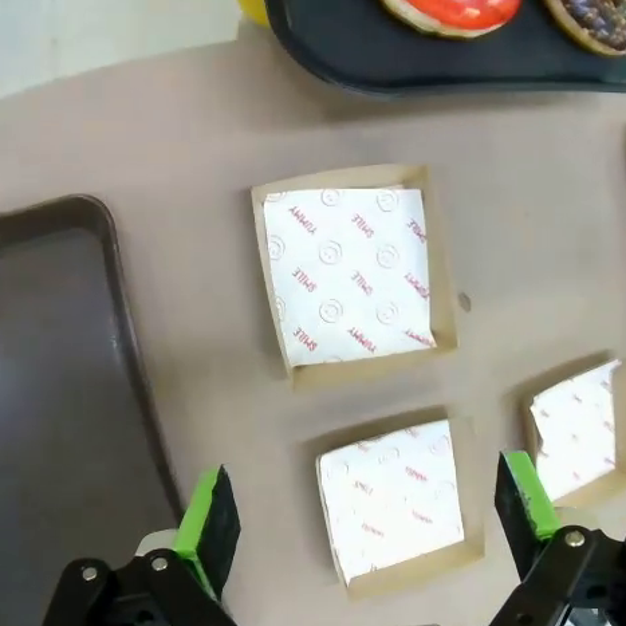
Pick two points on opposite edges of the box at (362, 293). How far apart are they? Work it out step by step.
Physical size ≈ 15.6 cm
Edge pixels: (338, 170), (378, 375)
Apparent size = √((378 − 338)² + (375 − 170)²) = 209 px
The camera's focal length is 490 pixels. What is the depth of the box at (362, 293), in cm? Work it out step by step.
Depth = focal length × physical size / apparent size = 490 × 15.6 / 209 = 36.6 cm
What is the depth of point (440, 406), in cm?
39.4
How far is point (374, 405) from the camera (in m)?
0.379
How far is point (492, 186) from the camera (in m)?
0.390
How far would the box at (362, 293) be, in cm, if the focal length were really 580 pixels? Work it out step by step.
Depth = focal length × physical size / apparent size = 580 × 15.6 / 209 = 43.3 cm
